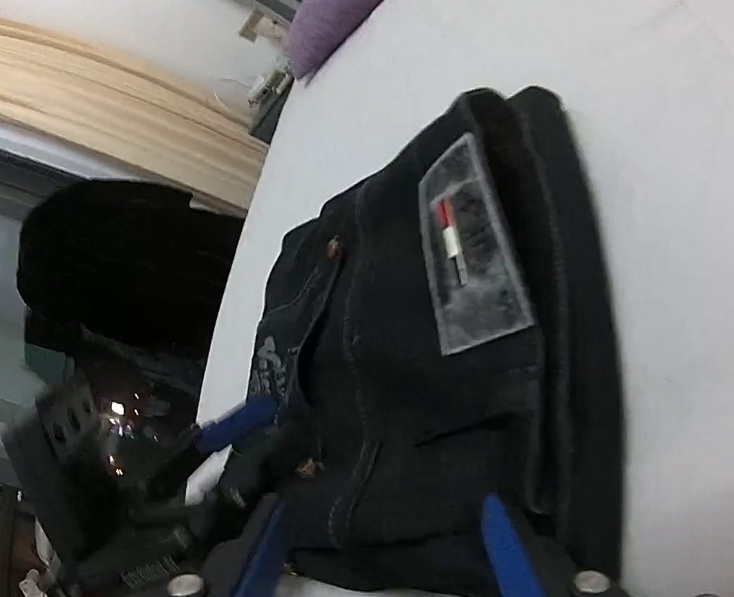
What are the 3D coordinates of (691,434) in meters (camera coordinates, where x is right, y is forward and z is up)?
(0.093, 0.095, -0.034)

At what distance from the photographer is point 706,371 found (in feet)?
0.32

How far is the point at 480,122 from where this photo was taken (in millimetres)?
177

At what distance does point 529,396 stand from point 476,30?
0.34 metres

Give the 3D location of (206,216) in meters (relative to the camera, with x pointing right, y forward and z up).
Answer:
(-0.529, 1.381, 0.290)

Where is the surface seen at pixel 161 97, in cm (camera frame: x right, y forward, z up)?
(-101.7, 186.6, 105.6)

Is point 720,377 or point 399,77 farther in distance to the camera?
point 399,77

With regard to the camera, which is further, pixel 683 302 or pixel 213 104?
pixel 213 104

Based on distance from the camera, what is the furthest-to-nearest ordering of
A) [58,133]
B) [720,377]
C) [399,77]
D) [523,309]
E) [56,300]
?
[58,133], [56,300], [399,77], [523,309], [720,377]

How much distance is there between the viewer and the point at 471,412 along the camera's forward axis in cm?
14.3

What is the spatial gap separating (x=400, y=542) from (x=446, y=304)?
0.09 meters

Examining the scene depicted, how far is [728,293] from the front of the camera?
10.0 centimetres

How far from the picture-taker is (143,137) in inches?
66.71

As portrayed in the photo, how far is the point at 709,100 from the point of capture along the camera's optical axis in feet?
0.41

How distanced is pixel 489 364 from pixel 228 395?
0.36m

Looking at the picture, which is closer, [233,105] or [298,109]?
[298,109]

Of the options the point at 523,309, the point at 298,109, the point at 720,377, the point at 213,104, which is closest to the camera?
the point at 720,377

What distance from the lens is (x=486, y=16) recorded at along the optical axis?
1.072ft

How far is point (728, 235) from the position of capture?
0.11 metres

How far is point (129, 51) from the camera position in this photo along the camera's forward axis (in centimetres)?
191.5

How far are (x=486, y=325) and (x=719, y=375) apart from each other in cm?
8.1

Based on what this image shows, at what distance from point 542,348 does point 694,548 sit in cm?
7.7

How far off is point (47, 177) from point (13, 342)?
2.933 ft
